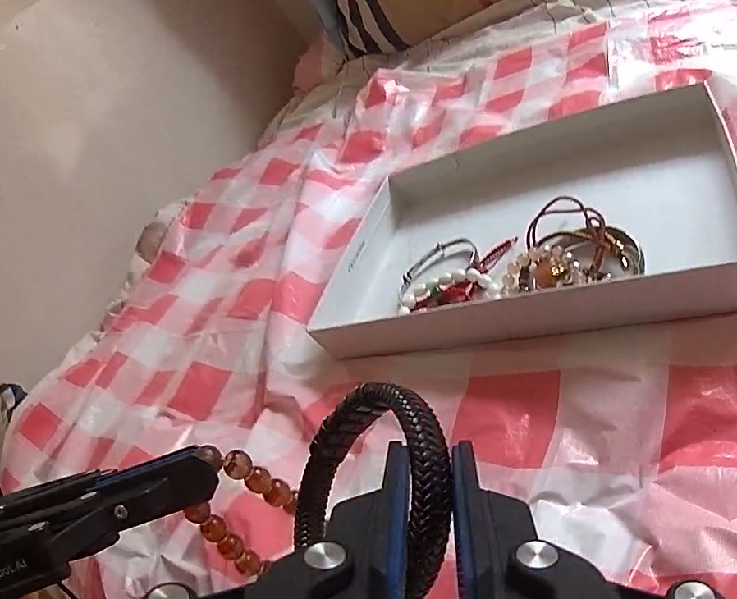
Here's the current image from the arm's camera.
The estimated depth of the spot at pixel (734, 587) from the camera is 10.9 cm.
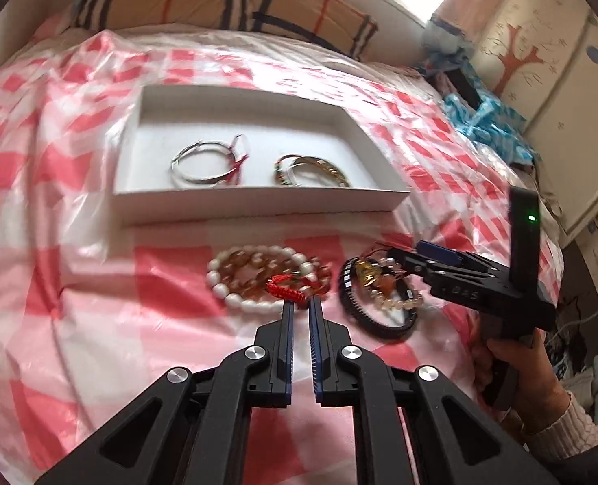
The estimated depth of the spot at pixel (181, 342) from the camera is 11.9 cm.
